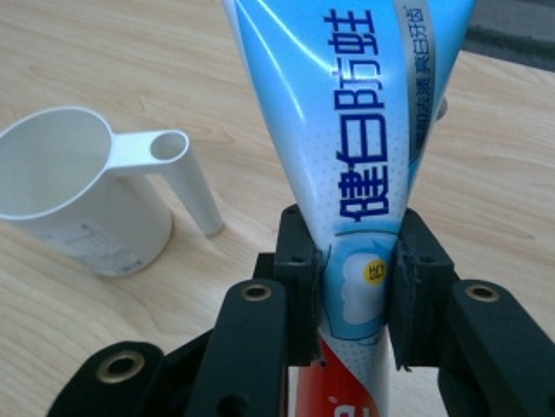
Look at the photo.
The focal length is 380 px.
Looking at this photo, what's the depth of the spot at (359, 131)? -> Approximately 7.7 cm.
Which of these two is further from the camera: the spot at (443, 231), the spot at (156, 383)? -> The spot at (443, 231).
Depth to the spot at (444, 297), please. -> Approximately 7.4 cm.
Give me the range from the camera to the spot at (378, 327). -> Approximately 8.8 cm.
